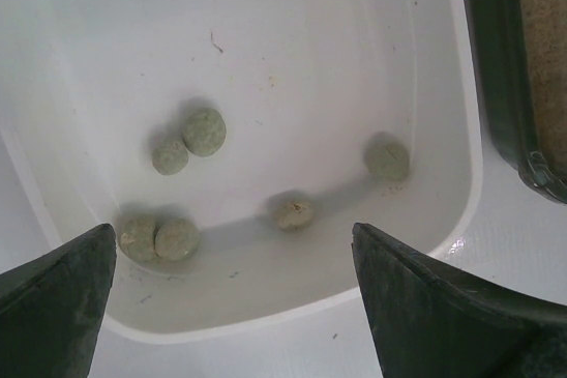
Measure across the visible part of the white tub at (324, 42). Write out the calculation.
Real span ≈ 28.6 cm
Edge pixels: (3, 138), (478, 138)
Apparent span = 478 − 3 = 475 px
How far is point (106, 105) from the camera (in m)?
0.302
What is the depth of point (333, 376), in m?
0.366
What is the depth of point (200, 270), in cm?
32.2
